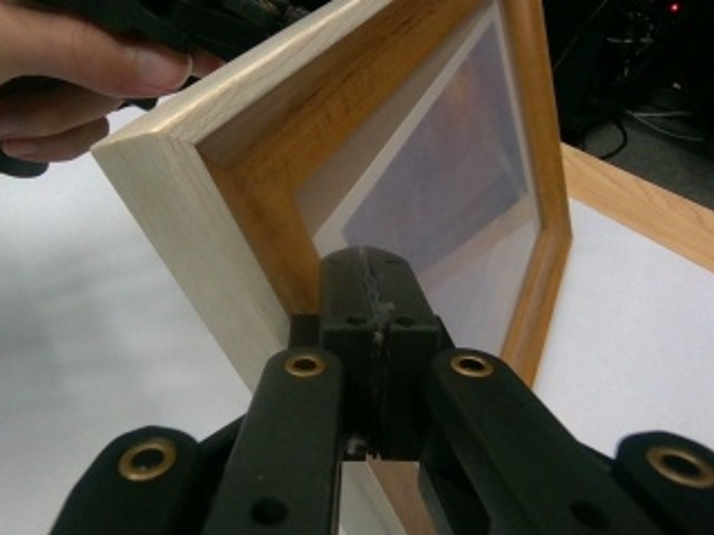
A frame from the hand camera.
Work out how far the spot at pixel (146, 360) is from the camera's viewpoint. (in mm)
approximately 263 millimetres
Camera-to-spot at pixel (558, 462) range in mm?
approximately 54 millimetres
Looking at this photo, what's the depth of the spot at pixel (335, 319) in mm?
approximately 79 millimetres
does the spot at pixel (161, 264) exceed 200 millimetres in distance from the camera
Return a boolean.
true
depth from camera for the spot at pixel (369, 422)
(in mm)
approximately 81 millimetres
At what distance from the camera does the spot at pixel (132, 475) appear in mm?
approximately 52 millimetres
